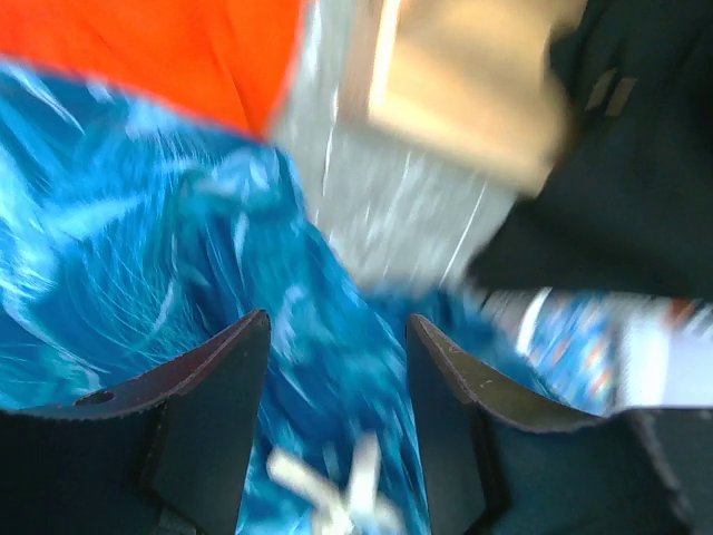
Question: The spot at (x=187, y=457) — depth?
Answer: 3.1 inches

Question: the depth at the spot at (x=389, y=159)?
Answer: 17.1 inches

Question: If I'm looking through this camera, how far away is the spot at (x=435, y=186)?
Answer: 18.6 inches

